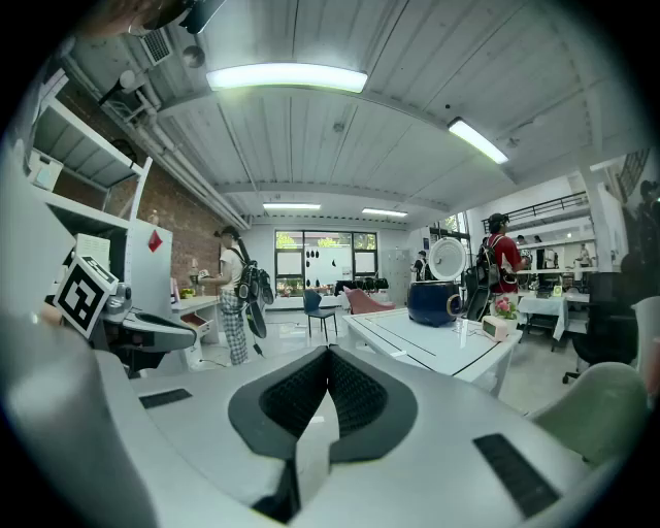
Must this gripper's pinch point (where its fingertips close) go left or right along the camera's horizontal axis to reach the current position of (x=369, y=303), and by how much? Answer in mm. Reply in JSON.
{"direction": "right", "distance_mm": 542}

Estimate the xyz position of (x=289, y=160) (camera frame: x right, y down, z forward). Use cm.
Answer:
(-66.7, -171.7, 213.6)

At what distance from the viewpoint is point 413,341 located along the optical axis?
1.834ft

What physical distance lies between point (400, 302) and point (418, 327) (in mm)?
4571

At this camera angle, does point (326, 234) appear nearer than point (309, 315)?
No

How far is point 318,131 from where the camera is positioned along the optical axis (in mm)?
1607

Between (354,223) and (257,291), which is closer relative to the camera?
(257,291)

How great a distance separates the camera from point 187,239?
2098 millimetres

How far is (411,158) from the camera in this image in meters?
2.028

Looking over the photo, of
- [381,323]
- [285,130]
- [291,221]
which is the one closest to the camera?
[381,323]

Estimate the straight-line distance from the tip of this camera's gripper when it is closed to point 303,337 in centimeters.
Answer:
272.0

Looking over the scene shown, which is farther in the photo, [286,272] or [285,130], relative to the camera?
[286,272]

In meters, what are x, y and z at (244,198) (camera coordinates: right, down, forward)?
(-1.952, -1.596, 3.097)

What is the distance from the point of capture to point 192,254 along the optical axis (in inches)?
88.72

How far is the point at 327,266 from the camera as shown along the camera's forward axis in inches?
189.41

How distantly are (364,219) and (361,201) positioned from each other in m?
1.340

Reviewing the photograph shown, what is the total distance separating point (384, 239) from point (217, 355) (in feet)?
16.870

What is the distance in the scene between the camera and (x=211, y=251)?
2.908m

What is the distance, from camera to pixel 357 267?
16.105ft

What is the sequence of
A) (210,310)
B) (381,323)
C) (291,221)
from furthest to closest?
1. (291,221)
2. (210,310)
3. (381,323)

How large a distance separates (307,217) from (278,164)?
2363 mm

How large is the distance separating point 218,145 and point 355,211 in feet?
11.513

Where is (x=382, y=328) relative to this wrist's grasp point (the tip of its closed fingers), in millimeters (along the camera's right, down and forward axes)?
(263, 248, 644)

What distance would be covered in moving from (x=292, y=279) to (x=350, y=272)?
1.805 metres

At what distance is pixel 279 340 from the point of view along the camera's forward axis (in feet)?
7.811

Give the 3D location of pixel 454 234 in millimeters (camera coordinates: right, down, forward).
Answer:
(4650, -1318, 4998)

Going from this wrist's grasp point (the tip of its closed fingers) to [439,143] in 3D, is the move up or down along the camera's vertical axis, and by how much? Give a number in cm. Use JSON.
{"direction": "up", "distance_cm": 184.4}
